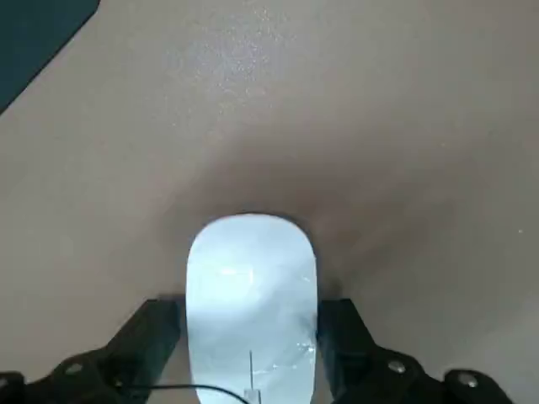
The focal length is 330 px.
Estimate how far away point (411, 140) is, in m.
0.14
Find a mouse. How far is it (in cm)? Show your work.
Pixel: (251, 299)
Edges: (185, 308), (316, 308)
Size in the image = 316 - 185 = 131 px
True size ≈ 5.4 cm
Depth = focal length * true size / size in the image = 330 * 5.4 / 131 = 13.6 cm
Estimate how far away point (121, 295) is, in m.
0.16
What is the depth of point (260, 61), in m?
0.14
